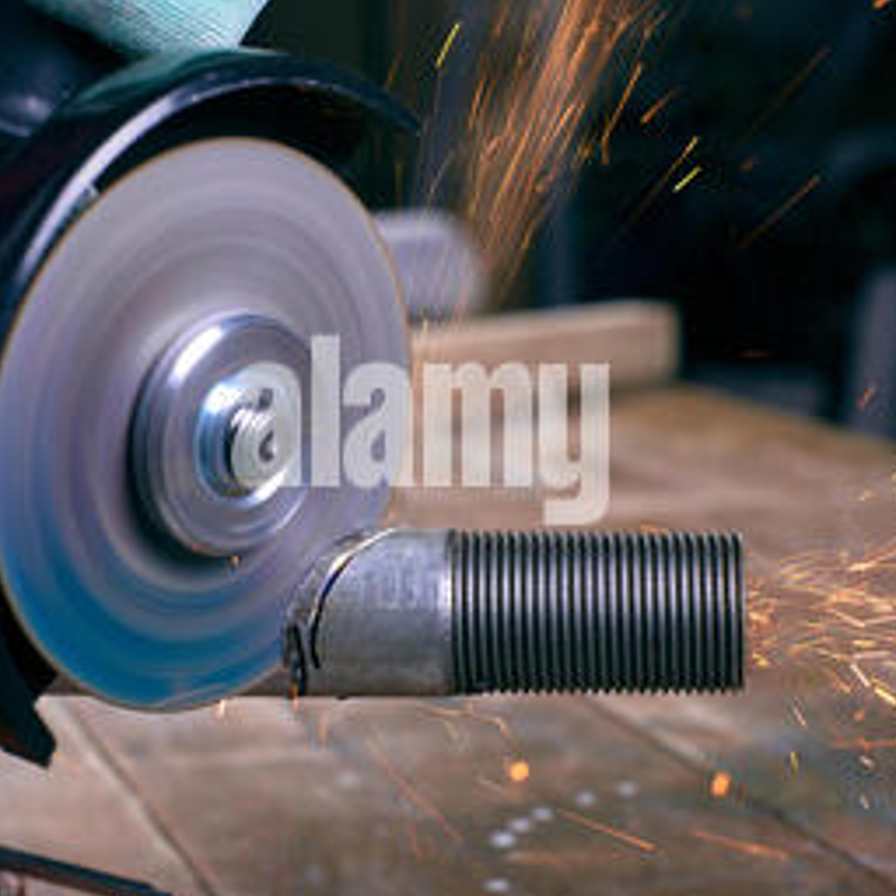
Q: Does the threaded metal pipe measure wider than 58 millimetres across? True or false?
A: false
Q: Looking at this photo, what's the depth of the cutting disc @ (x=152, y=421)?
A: 557 millimetres
